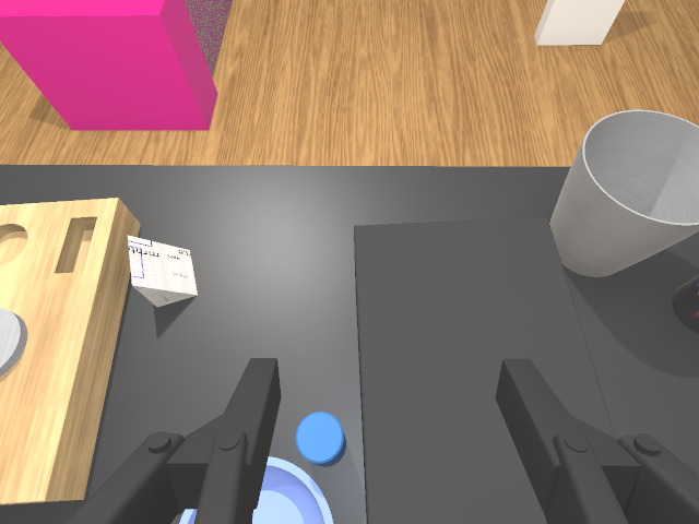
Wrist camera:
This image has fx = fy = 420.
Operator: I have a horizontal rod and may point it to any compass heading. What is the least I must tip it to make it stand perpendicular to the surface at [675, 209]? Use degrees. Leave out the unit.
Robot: 9
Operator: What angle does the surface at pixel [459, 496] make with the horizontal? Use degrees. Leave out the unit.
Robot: 0
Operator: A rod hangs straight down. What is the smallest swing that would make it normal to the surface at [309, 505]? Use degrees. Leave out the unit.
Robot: 52
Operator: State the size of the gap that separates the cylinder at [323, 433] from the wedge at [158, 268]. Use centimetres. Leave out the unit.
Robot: 14
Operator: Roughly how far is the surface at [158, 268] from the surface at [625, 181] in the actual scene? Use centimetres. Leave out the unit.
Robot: 38
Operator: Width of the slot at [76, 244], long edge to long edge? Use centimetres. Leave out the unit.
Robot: 2
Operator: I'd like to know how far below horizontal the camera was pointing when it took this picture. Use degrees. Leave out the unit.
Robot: 62
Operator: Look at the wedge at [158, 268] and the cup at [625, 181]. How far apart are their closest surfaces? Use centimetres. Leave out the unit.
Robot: 29
